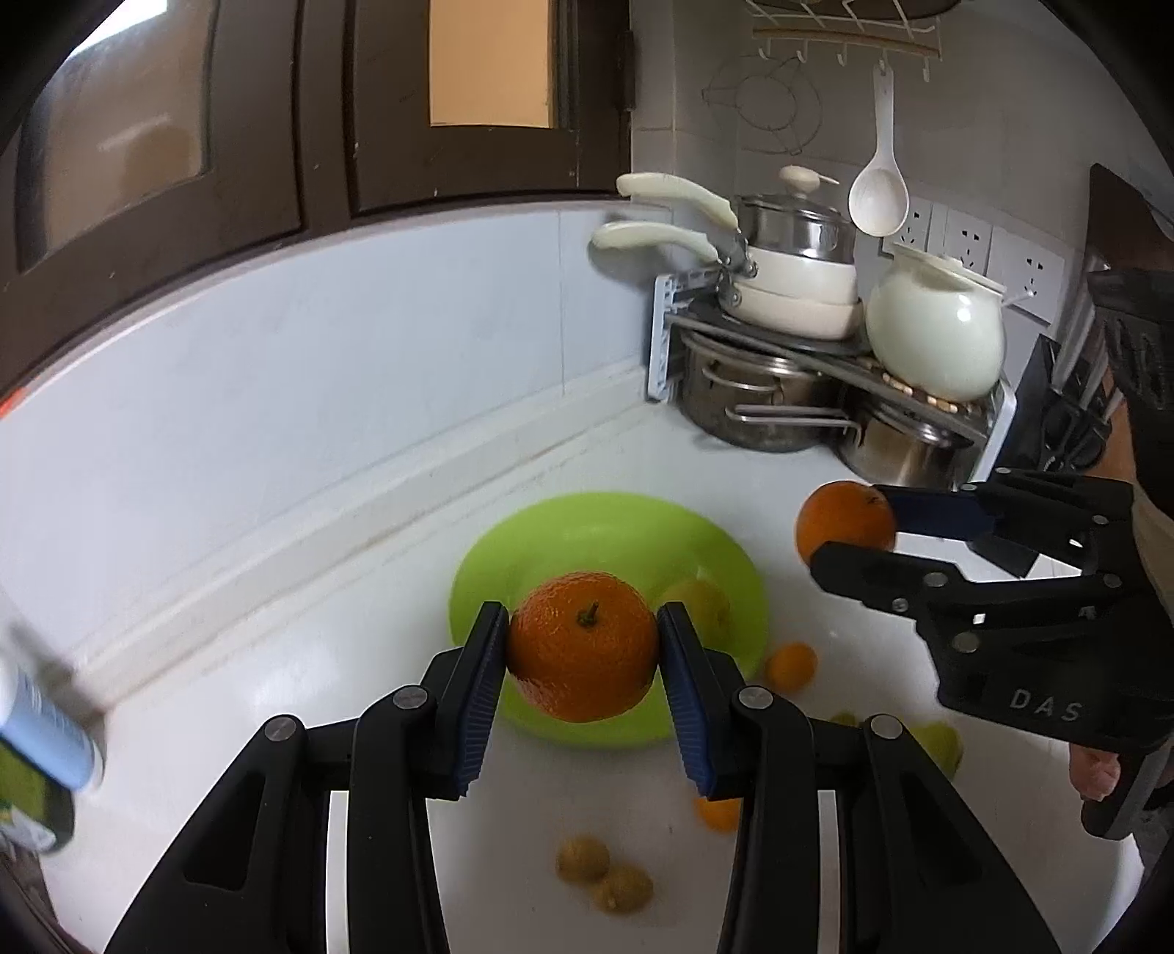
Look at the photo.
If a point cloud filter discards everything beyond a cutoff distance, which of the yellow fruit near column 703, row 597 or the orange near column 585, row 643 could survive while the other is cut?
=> the orange
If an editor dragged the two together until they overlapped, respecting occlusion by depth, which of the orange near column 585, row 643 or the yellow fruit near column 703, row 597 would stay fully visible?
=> the orange
